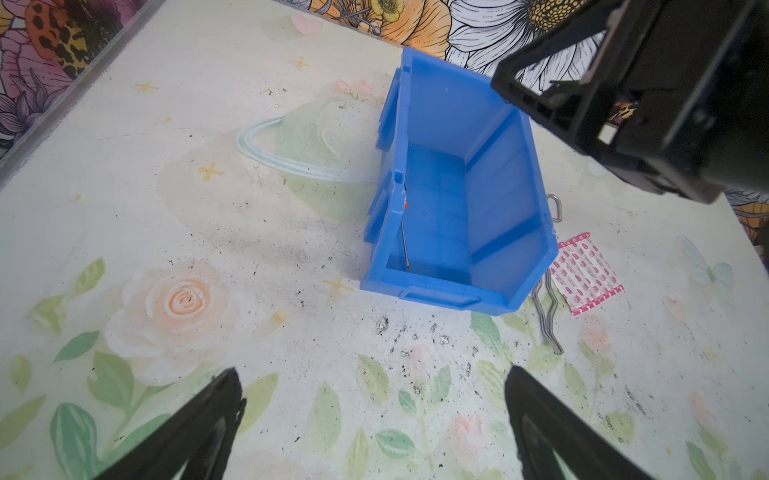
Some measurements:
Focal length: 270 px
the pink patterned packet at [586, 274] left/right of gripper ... Right
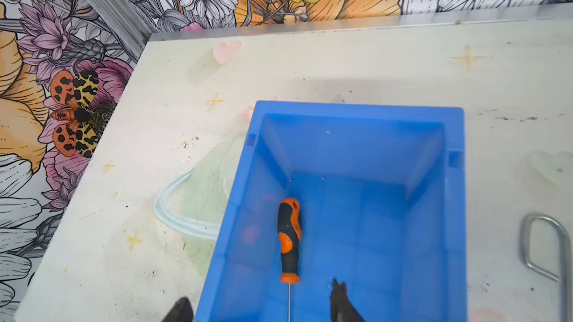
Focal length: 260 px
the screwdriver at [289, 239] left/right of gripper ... Right
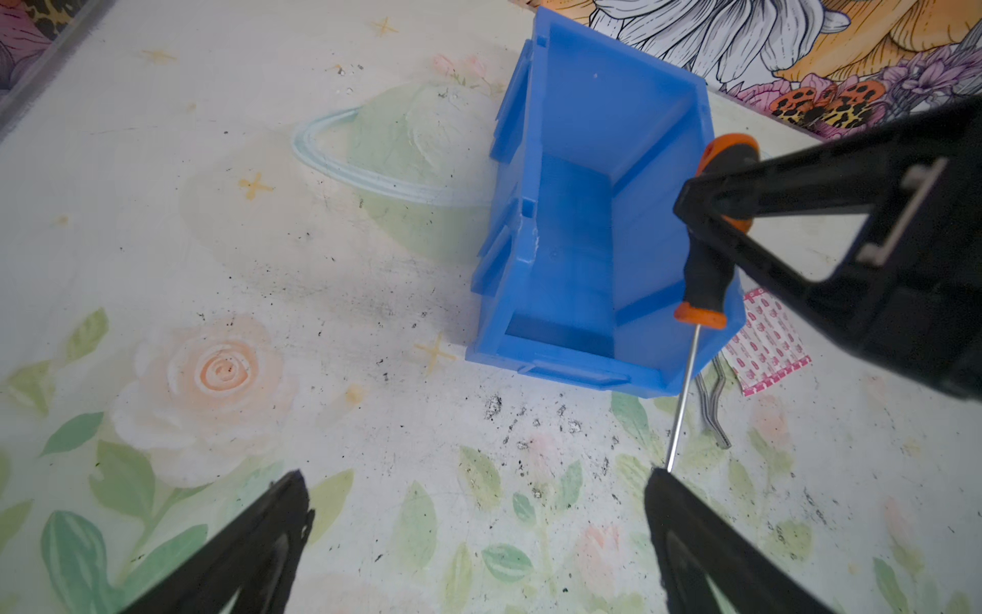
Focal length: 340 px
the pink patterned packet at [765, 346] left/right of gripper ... Right
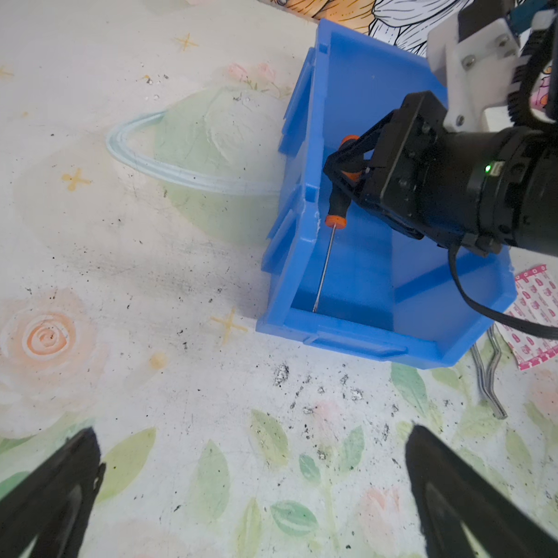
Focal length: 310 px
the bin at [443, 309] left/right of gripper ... Right
